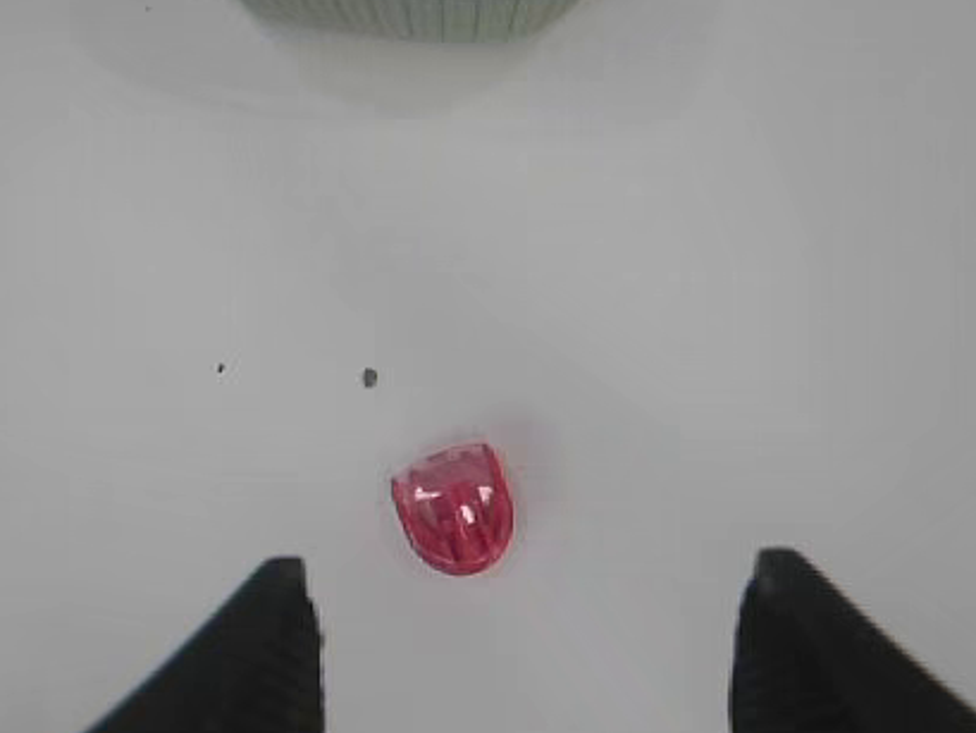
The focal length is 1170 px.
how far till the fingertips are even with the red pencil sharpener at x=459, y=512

22.4 centimeters

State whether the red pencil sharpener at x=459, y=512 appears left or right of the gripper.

Left

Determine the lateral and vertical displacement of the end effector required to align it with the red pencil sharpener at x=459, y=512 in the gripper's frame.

Left: 1.6 centimeters, down: 13.5 centimeters

